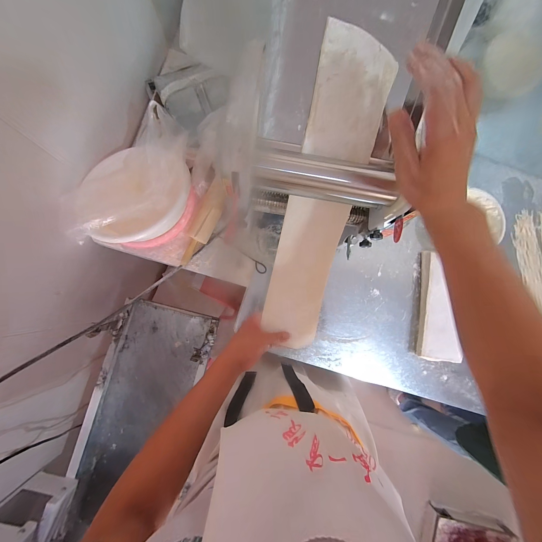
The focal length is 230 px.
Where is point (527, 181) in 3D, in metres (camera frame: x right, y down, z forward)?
(0.905, -0.317, 0.821)

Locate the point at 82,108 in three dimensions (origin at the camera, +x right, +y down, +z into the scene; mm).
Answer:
(-453, -389, 558)

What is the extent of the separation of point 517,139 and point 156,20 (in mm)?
1260

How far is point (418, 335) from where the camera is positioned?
0.697m

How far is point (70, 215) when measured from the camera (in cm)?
56.4

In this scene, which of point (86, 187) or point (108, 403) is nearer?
point (86, 187)

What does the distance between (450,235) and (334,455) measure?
33.6cm

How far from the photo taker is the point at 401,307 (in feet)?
2.360

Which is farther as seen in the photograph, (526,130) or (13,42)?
(526,130)

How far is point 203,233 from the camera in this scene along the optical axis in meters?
0.641

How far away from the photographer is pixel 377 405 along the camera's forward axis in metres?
1.740

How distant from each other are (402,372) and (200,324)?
71.0 centimetres

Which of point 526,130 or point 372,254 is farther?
point 526,130

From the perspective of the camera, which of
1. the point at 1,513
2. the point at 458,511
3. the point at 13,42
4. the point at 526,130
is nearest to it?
the point at 13,42

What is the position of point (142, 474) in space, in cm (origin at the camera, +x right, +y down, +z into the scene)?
(-18.3, 29.0, 33.1)

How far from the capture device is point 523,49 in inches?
28.00

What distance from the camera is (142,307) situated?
90.7 centimetres

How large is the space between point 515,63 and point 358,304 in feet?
3.030

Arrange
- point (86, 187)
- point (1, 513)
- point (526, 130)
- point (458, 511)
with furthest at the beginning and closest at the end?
point (458, 511) → point (526, 130) → point (1, 513) → point (86, 187)

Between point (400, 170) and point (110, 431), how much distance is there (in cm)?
116.8

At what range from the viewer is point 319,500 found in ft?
0.865

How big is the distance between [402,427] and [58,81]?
2354mm

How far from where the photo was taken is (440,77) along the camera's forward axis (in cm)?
22.8
